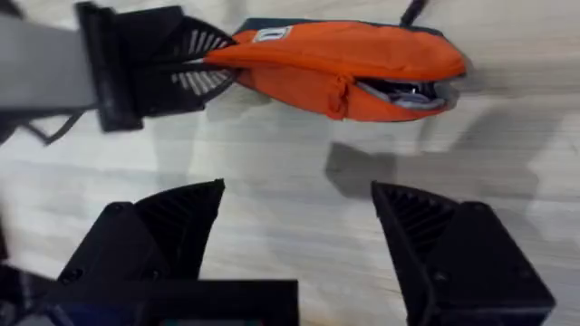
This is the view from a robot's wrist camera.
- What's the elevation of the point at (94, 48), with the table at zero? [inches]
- 6.5 inches
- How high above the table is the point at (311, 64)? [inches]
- 3.5 inches
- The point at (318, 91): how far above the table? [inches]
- 2.9 inches
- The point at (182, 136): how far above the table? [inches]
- 0.0 inches
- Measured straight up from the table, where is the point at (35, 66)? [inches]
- 8.1 inches
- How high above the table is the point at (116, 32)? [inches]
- 5.7 inches
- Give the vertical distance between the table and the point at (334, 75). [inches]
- 3.4 inches
